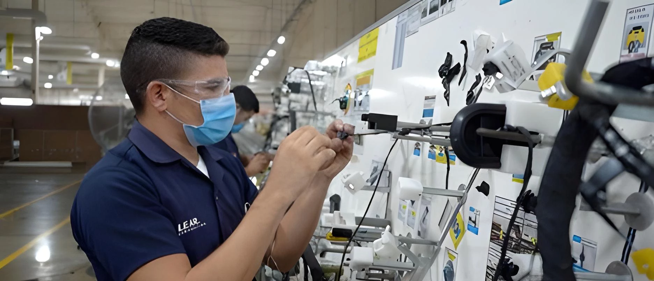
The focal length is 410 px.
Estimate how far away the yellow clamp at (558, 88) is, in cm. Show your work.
Opposite edges: (585, 70), (559, 109)
Physical size ≈ 6.3 cm
Size in pixels = √((585 - 559)² + (109 - 70)²) = 47 px
Distance from the camera = focal length · physical size / size in pixels = 410 · 6.3 / 47 = 55.0 cm
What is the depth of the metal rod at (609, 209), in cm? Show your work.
Opposite edges: (579, 208), (639, 210)
Physical size ≈ 9.6 cm
Size in pixels = √((639 - 579)² + (210 - 208)²) = 60 px
Distance from the camera = focal length · physical size / size in pixels = 410 · 9.6 / 60 = 65.6 cm
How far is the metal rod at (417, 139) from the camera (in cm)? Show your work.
Opposite edges: (392, 135), (450, 143)
Physical size ≈ 16.0 cm
Size in pixels = √((450 - 392)² + (143 - 135)²) = 59 px
Distance from the camera = focal length · physical size / size in pixels = 410 · 16.0 / 59 = 111.2 cm
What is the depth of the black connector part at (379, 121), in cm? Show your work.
Opposite edges: (361, 120), (397, 124)
Physical size ≈ 9.6 cm
Size in pixels = √((397 - 361)² + (124 - 120)²) = 36 px
Distance from the camera = focal length · physical size / size in pixels = 410 · 9.6 / 36 = 109.3 cm
